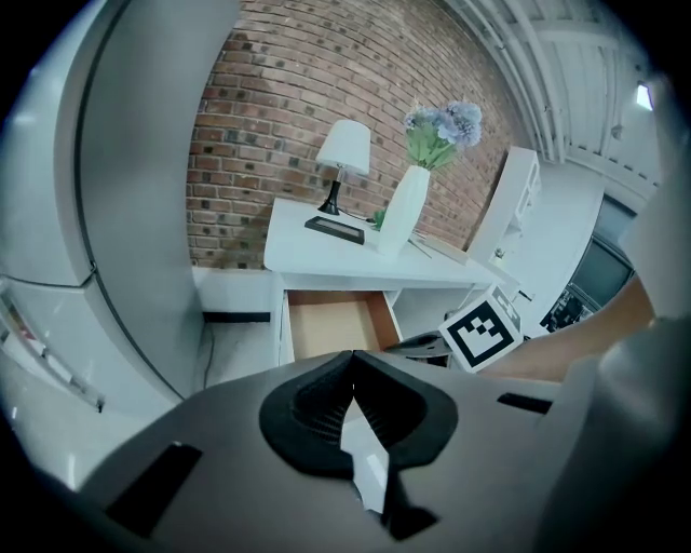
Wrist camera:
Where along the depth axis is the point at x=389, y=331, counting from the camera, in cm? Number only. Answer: 45.7
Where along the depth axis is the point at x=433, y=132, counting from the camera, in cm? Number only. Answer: 23.0
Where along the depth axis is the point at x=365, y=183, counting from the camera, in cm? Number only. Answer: 79.6
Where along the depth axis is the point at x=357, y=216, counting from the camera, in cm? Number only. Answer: 82.2
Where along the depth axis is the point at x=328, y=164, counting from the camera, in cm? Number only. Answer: 64.0
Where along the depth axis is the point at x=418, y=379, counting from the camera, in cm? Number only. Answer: 6.7
